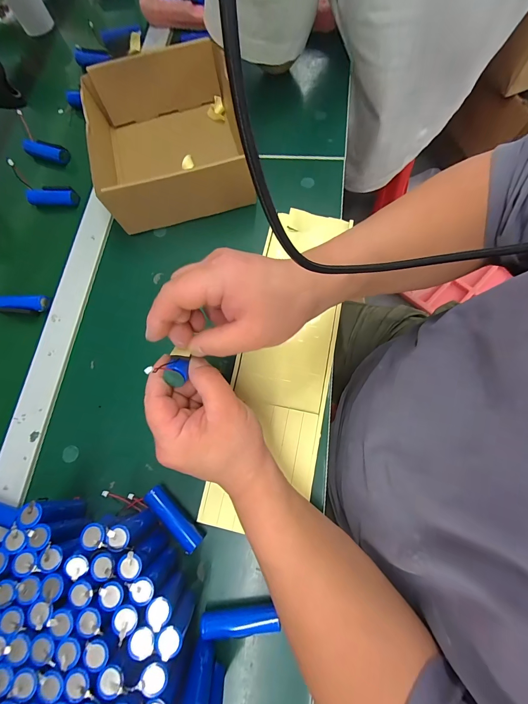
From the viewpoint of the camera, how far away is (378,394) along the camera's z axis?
31.9cm

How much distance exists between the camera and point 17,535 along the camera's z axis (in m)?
0.24

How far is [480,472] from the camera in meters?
0.20

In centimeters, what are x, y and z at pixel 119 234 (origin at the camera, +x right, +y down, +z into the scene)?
(-18.3, -14.8, 38.5)

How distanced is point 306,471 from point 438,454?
0.370ft

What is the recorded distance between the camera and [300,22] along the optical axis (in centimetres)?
35.8

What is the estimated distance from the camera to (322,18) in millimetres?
462

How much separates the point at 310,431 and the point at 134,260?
0.29 m

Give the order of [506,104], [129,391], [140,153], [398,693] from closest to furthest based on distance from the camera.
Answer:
[398,693]
[129,391]
[140,153]
[506,104]

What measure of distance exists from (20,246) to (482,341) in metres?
1.29

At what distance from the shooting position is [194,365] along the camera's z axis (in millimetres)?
239

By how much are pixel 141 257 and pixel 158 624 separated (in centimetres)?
35.9

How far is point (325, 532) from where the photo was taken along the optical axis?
242 millimetres

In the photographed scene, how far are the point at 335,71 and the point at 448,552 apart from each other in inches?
23.81

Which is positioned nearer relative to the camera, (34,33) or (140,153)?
(140,153)

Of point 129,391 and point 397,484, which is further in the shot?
point 129,391

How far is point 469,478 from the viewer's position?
8.18 inches

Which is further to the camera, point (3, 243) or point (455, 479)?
point (3, 243)

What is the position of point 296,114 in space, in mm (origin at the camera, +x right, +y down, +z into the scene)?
(46, -340, 437)

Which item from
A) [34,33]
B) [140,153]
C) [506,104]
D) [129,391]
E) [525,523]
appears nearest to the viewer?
[525,523]

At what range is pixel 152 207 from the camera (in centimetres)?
36.2

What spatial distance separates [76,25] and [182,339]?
2.905 ft

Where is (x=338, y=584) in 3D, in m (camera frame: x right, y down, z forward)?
(0.053, 0.165, 0.216)
